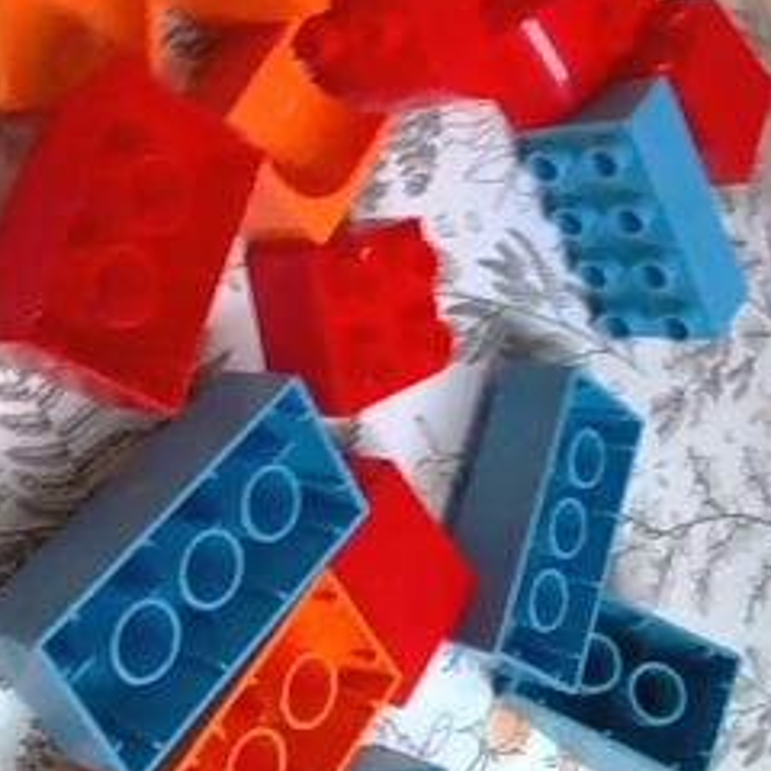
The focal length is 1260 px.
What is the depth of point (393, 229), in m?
0.241
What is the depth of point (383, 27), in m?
0.231
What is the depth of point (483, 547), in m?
0.266
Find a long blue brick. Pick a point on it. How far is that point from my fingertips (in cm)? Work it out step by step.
Where the fingertips would meet: pixel (308, 675), depth ≈ 9.4 cm
Long blue brick: pixel (554, 441), depth ≈ 26.6 cm
Forward = object depth - fingertip depth = 26.6 - 9.4 = 17.2 cm
Right of the fingertips ≈ 5.6 cm
Down from the fingertips ≈ 1.3 cm
Total distance = sqrt(forward^2 + right^2 + down^2) = sqrt(17.2^2 + 5.6^2 + 1.3^2) = 18.1 cm
